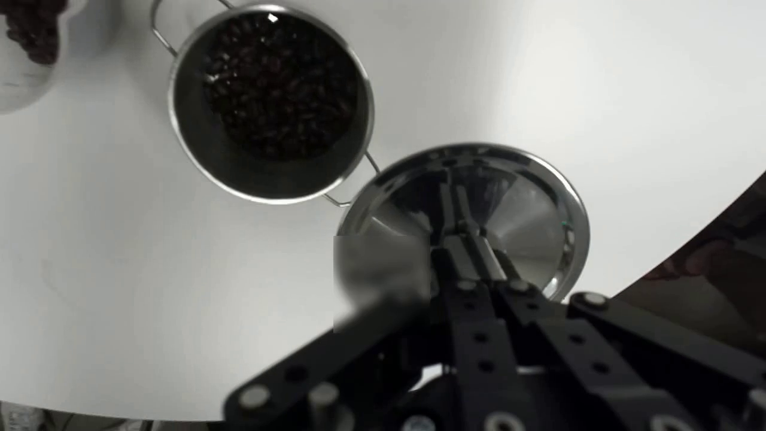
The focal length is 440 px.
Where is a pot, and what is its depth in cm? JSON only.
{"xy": [240, 167], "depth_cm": 25.1}
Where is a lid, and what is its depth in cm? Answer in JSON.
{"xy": [527, 234], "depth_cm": 18.0}
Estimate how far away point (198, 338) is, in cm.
36.2
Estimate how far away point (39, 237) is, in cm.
29.7
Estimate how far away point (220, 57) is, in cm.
24.1
